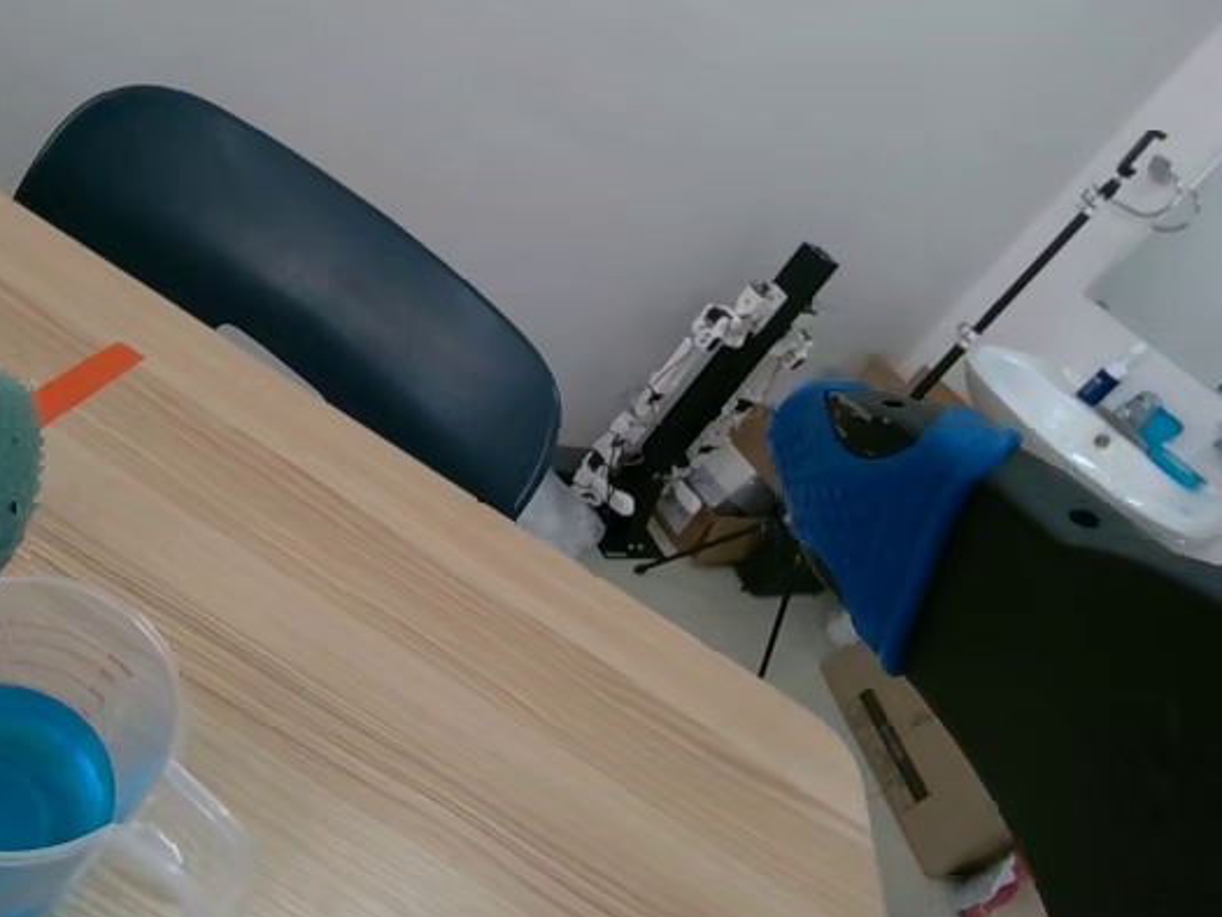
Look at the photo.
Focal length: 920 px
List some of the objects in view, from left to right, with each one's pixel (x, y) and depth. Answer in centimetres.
1. orange tape strip: [75, 385]; 49.5 cm
2. dark blue chair: [189, 198]; 67.0 cm
3. cardboard box: [683, 515]; 210.3 cm
4. cardboard box: [750, 436]; 206.0 cm
5. cardboard box: [950, 825]; 171.4 cm
6. white sink: [1029, 394]; 196.9 cm
7. blue bottle: [1106, 378]; 211.2 cm

